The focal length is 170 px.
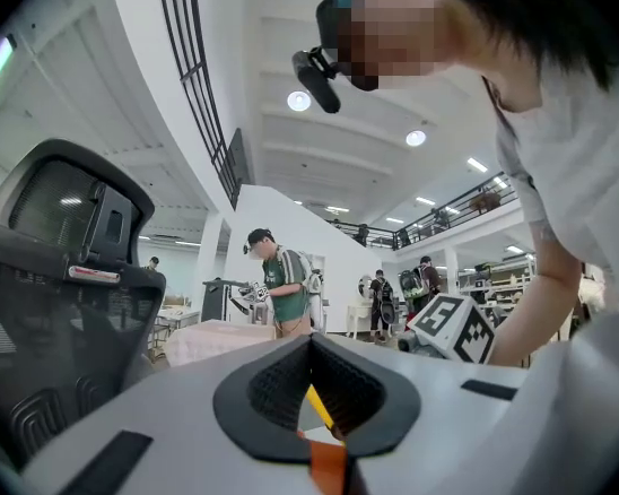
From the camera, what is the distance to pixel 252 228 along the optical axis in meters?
3.88

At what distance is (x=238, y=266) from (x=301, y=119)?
447.3 centimetres

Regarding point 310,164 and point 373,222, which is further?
point 373,222

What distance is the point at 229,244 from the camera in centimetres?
372.4

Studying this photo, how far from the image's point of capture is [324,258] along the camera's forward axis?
13.032 ft

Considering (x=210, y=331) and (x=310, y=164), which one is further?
(x=310, y=164)

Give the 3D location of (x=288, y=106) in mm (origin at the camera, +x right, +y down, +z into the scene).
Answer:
(-587, -3982, 4056)

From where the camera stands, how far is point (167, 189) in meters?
2.53

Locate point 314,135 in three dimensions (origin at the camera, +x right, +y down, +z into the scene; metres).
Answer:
(0.157, -3.569, 4.887)

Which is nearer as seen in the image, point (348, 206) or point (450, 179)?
point (450, 179)

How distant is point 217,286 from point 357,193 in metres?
6.88

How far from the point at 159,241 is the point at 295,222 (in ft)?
15.61

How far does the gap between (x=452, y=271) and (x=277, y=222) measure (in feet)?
15.05

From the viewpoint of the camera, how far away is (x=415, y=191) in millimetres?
6178

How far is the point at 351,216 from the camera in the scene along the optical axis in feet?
29.72

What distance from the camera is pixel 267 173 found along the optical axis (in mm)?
6578

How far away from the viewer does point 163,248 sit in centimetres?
478.6
